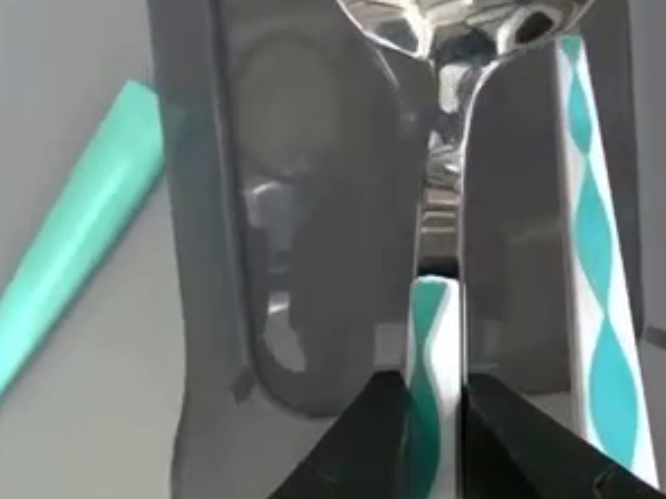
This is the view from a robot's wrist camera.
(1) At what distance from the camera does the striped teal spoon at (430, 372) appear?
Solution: Roughly 9.9 cm.
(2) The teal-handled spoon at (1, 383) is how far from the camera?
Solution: Roughly 20.8 cm.
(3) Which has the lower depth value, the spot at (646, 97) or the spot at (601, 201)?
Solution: The spot at (601, 201).
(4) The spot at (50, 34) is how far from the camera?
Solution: Roughly 21.5 cm.
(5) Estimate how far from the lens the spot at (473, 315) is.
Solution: Roughly 22.0 cm.
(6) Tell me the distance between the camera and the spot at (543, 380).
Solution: Roughly 22.2 cm.
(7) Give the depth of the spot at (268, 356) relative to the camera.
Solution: Roughly 22.0 cm.
